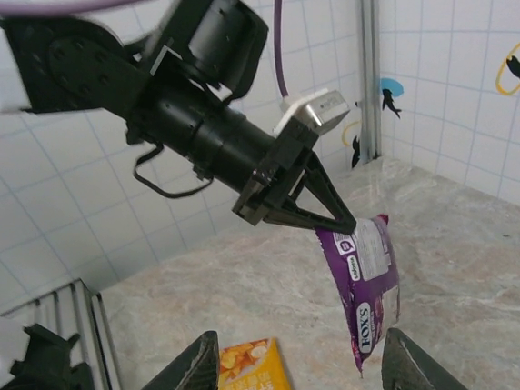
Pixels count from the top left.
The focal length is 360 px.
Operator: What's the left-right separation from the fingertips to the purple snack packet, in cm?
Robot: right by 5.5cm
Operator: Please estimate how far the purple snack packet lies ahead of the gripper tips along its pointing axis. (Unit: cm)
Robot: around 20.6cm
